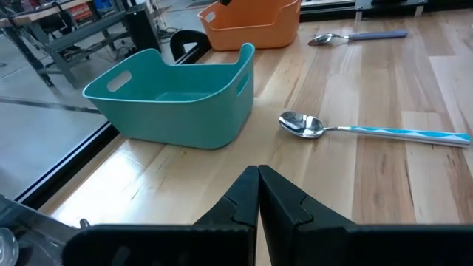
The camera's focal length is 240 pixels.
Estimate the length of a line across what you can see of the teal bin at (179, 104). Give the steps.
Actual span: about 19.1 cm
Edges: (94, 104), (252, 94)
Span in pixels = sqrt((252 - 94)^2 + (104 - 94)^2) = 158 px
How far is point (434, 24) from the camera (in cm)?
42.8
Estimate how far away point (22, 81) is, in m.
3.463
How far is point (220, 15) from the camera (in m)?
0.566
